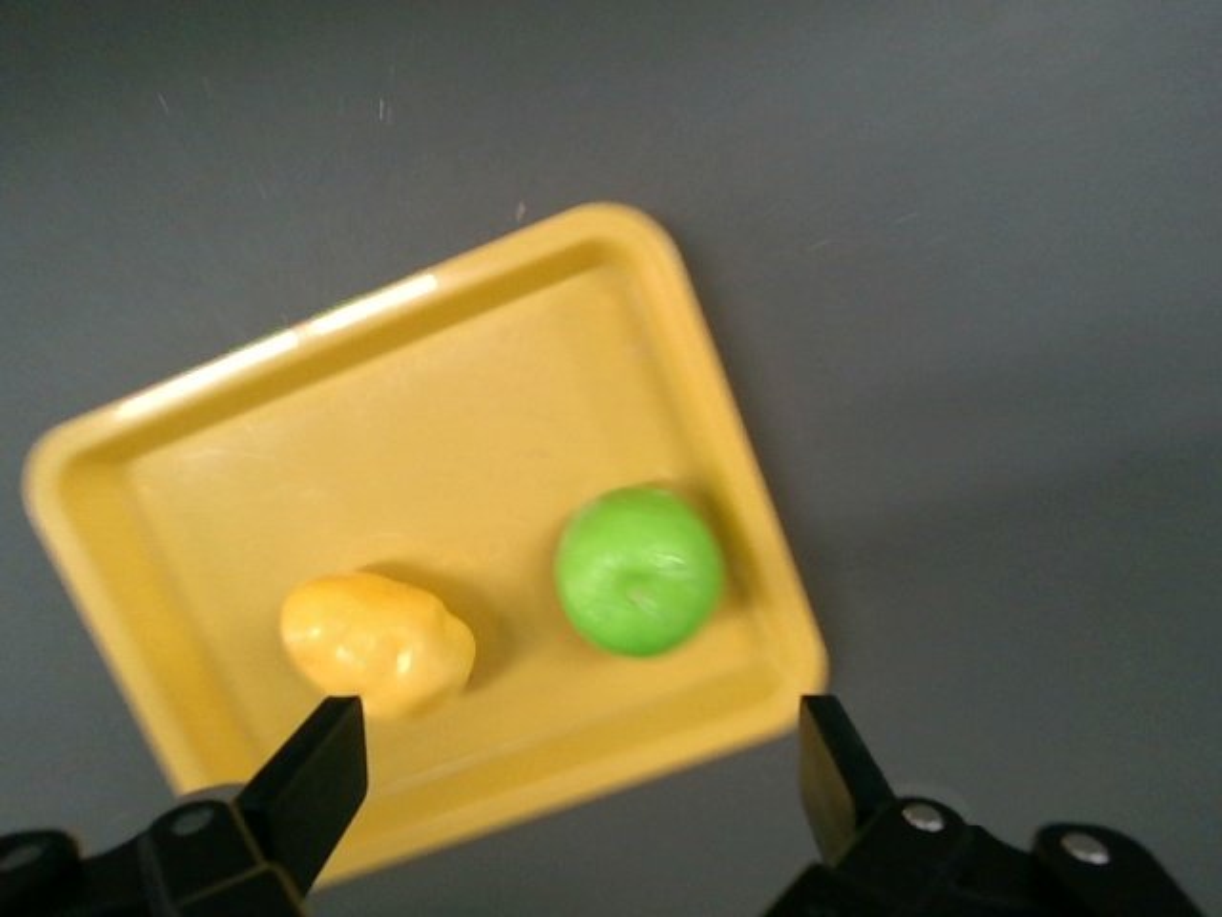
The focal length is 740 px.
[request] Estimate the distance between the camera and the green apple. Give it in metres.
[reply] 0.305 metres
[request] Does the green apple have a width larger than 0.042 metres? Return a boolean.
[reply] true
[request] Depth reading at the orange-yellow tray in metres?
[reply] 0.362 metres
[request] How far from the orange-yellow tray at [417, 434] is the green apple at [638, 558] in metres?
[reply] 0.132 metres
